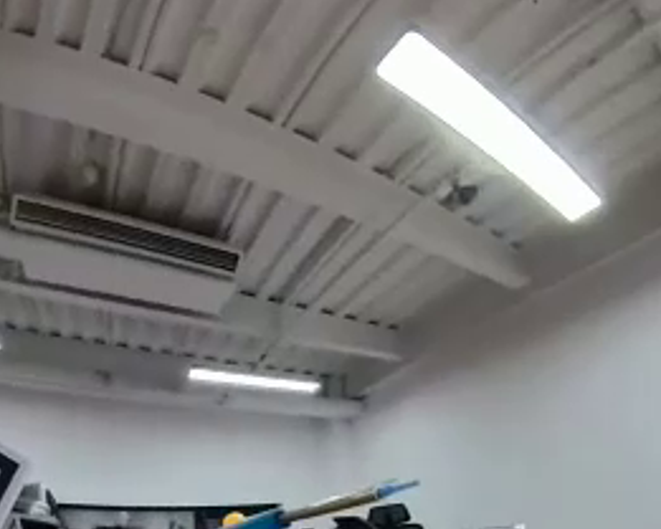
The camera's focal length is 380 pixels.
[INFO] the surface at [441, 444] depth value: 327 cm
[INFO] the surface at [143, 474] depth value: 417 cm
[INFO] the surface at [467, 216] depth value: 270 cm
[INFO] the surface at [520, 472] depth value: 242 cm
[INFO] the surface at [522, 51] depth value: 170 cm
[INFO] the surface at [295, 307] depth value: 377 cm
